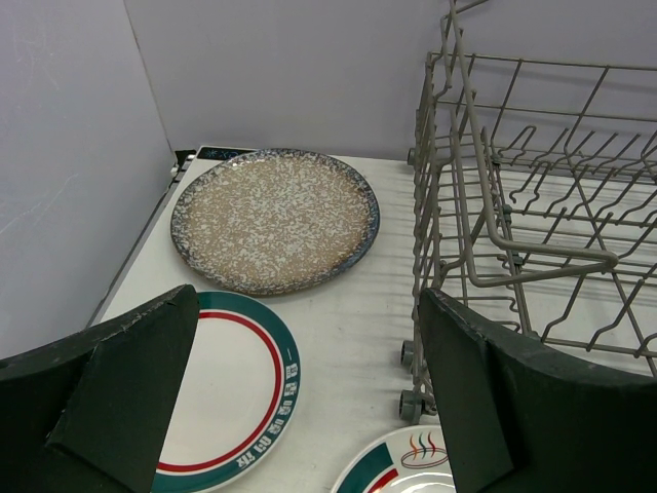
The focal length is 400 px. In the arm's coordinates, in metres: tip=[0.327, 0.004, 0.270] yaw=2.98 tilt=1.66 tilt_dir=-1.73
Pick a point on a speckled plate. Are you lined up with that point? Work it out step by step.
Speckled plate: pixel (274, 221)
Where the gripper would land, going straight down: (306, 488)
Error right in the image ≈ -0.052 m
Error up in the image ≈ 0.314 m
Image right, in the arm's axes = (cos(yaw), sin(yaw)) = (cos(2.98), sin(2.98)) = (-0.987, 0.161)
Image up, in the arm's axes = (-sin(yaw), cos(yaw)) = (-0.161, -0.987)
Move = error right · image right + error up · image up = -0.052 · (-0.987, 0.161) + 0.314 · (-0.161, -0.987) = (0.001, -0.318) m
New position = tip + move = (0.327, 0.004) + (0.001, -0.318) = (0.328, -0.314) m
Distance to move = √(0.001² + (-0.318)²) = 0.318 m
Lined up (within 0.02 m)? 0.318 ≥ 0.02, so no
